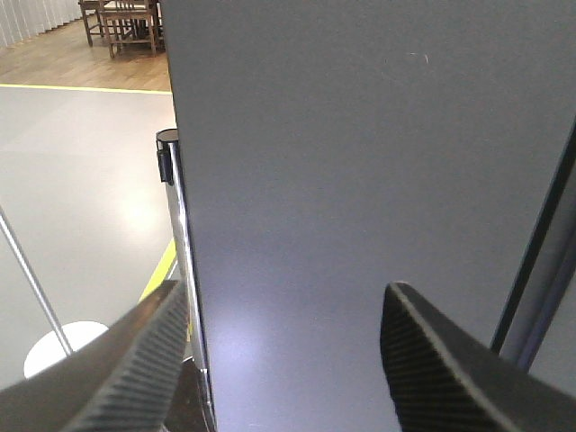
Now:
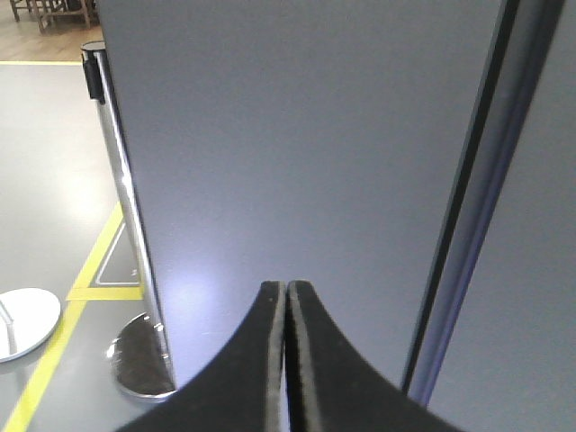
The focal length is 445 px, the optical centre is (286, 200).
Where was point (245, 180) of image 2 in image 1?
[296, 304]
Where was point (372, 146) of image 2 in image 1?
[415, 287]
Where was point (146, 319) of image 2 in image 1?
[193, 361]
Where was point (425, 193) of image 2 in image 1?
[465, 329]
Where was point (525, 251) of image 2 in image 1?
[562, 385]
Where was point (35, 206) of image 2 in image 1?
[98, 236]
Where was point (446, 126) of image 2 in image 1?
[488, 278]
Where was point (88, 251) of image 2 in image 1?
[143, 286]
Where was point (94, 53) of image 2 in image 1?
[168, 143]
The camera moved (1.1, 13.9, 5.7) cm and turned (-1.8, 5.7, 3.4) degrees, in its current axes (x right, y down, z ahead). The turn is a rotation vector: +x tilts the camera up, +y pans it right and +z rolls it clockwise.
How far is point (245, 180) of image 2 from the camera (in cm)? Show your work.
In image 1: (296, 304)
Lens distortion: small
Corrected for the turn = (296, 304) rotated by (1.8, -5.7, -3.4) degrees = (257, 290)
Shift in y = 290 − 180 = 110 px
Pixels from centre = 290 − 200 = 90 px
Depth = (focal length × move down − pixels from centre × move ahead) / shift = (445 × 13.9 − 90 × 5.7) / 110 = (6185.5 − 513) / 110 = 5672.5 / 110 = 51.6 cm
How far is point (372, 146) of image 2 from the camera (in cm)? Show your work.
In image 1: (415, 287)
Lens distortion: small
Corrected for the turn = (415, 287) rotated by (1.8, -5.7, -3.4) degrees = (372, 264)
Shift in y = 264 − 146 = 118 px
Pixels from centre = 264 − 200 = 64 px
Depth = (focal length × move down − pixels from centre × move ahead) / shift = (445 × 13.9 − 64 × 5.7) / 118 = (6185.5 − 364.8) / 118 = 5820.7 / 118 = 49.3 cm
